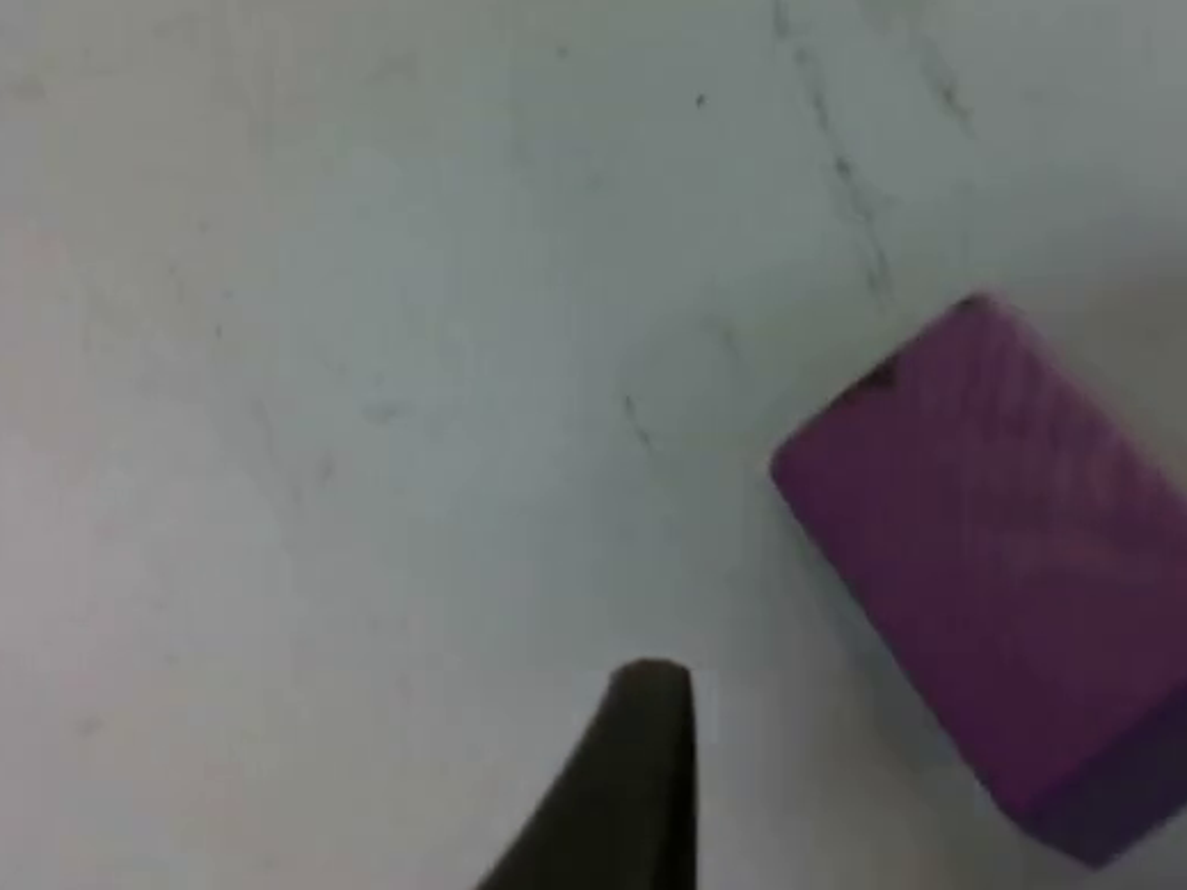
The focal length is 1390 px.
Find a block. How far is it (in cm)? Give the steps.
Position in the image: (1039, 570)
Edges: (911, 677), (1168, 482)
Apparent size = sqrt((1168 - 911)**2 + (677 - 482)**2) = 323 px
True size ~ 3.0 cm
Depth = focal length * true size / apparent size = 1390 * 3.0 / 323 = 12.9 cm
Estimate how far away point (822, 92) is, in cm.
13.8
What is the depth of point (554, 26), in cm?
13.5
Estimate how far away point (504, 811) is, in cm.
14.9
